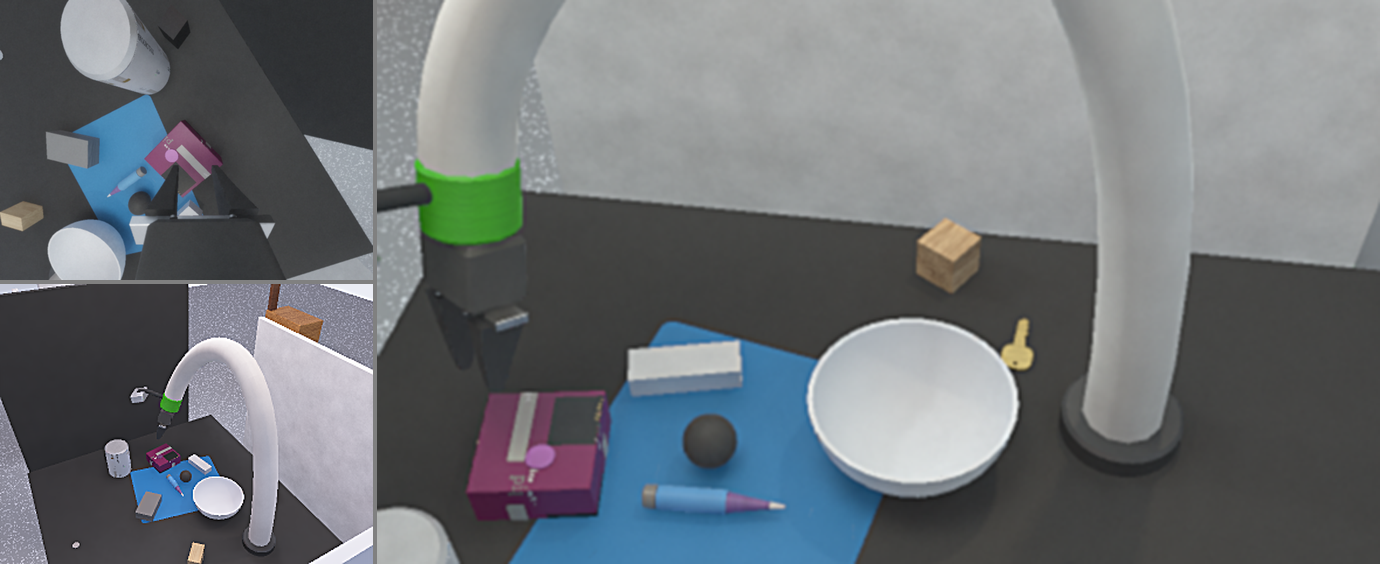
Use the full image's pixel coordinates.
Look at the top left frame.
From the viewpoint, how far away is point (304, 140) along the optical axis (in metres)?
0.208

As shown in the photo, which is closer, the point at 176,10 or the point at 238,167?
the point at 176,10

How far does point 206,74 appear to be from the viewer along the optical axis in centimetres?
21.3

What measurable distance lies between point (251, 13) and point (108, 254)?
0.824 meters

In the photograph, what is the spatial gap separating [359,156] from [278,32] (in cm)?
100.8

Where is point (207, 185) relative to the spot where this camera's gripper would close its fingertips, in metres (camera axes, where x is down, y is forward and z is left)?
(0.052, 0.102, -0.028)

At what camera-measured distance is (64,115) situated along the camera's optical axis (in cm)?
26.6

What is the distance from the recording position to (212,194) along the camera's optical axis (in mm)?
248

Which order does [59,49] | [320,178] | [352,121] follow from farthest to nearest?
[352,121], [59,49], [320,178]

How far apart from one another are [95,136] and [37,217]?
246mm

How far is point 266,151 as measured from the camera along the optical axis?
22.0cm

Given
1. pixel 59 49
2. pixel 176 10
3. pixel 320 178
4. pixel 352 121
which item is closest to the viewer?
pixel 176 10

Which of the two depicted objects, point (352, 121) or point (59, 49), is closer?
point (59, 49)

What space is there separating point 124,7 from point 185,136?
0.465 feet

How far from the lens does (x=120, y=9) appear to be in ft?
0.367

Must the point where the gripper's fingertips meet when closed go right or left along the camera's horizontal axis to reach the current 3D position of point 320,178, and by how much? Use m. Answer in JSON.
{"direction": "right", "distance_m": 0.196}

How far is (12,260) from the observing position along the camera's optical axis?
0.375m

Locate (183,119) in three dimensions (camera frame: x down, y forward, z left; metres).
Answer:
(-0.034, 0.231, 0.005)

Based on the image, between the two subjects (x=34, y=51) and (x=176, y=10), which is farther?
(x=34, y=51)

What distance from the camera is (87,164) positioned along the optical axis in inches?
9.69

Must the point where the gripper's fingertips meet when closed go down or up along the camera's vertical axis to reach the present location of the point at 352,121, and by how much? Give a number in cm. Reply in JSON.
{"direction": "up", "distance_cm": 8.1}

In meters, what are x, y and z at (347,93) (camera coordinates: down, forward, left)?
(-0.118, 0.356, -0.409)

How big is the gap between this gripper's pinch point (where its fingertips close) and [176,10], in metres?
0.197

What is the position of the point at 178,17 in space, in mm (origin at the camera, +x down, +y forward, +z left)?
(-157, 179, 10)

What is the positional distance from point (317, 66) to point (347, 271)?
1.767ft

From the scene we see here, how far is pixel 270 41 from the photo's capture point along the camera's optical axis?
0.492 m

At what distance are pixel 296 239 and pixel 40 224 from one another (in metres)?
0.543
